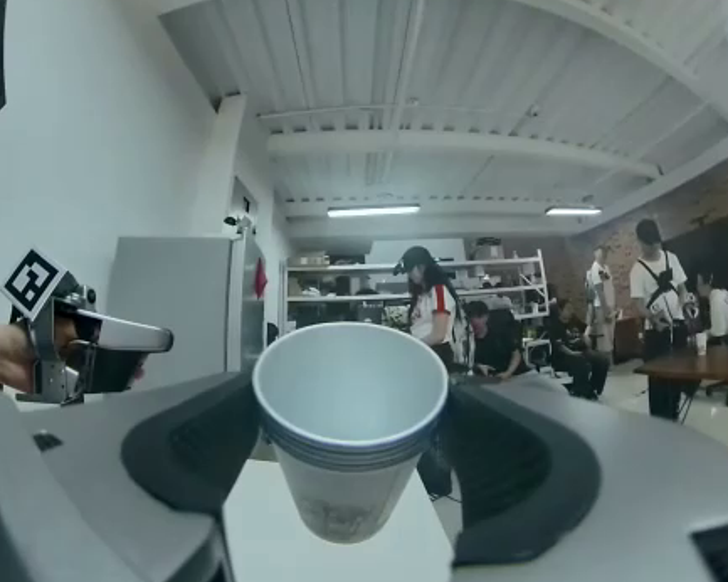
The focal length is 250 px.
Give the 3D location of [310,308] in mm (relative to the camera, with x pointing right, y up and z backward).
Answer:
(-787, -268, -3706)

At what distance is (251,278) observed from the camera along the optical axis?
38.65 inches

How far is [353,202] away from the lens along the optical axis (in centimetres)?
386.7

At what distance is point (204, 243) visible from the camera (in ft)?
2.744

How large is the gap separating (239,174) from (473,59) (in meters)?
1.961

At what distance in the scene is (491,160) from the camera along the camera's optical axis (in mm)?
2762

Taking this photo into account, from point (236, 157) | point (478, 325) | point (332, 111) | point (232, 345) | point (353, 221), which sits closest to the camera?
point (232, 345)

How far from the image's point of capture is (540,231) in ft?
13.825

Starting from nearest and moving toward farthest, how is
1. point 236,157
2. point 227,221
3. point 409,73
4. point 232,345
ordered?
point 232,345
point 227,221
point 409,73
point 236,157

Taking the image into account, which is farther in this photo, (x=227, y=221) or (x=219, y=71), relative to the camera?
(x=219, y=71)

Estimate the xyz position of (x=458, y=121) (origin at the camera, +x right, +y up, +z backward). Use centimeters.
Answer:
(94.0, 160.2, -207.5)

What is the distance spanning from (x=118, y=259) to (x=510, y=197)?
478.5 cm

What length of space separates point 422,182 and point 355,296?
186.1 cm

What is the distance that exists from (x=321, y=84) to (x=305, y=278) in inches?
106.64

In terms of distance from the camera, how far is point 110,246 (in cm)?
79.8

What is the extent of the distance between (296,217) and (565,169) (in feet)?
13.754

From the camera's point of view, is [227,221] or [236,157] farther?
[236,157]

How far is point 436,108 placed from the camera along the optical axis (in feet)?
6.172

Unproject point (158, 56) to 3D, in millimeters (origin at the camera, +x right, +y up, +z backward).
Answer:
(-1147, 1281, -805)

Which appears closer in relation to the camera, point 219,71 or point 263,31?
point 263,31

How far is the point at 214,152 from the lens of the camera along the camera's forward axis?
4.915 ft

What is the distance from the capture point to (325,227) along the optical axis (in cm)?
411.7

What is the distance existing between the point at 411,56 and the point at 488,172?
2331mm
